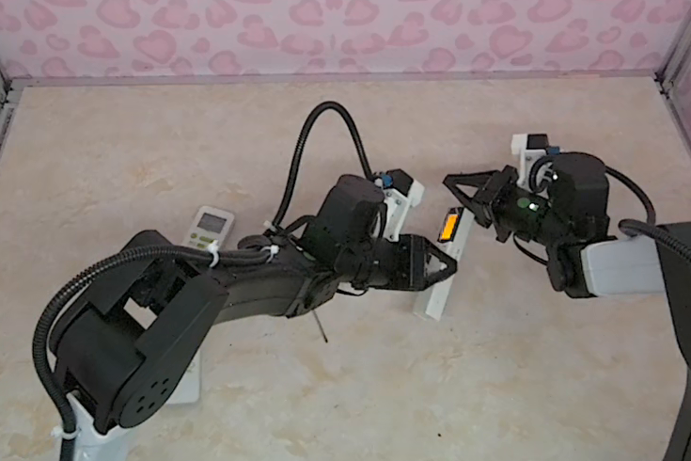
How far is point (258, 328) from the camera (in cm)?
94.1
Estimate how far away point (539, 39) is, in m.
1.211
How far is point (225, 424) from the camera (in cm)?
85.8
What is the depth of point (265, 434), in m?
0.855
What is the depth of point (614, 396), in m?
0.888
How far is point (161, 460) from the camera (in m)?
0.834
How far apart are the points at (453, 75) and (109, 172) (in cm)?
61.5
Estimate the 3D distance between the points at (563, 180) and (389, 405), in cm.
34.8
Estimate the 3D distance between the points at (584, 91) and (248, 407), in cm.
77.7
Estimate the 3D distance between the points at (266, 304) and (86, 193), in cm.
50.9
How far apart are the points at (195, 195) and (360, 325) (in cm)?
32.0
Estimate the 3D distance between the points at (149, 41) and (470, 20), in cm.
54.5
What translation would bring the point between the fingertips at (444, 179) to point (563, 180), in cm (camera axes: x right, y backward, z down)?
10.3, 16.9, -0.8
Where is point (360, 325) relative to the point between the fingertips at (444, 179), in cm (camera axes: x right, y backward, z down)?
-12.1, 4.8, 19.2
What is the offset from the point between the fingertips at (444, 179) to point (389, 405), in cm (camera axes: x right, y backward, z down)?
-9.0, 10.8, 27.5
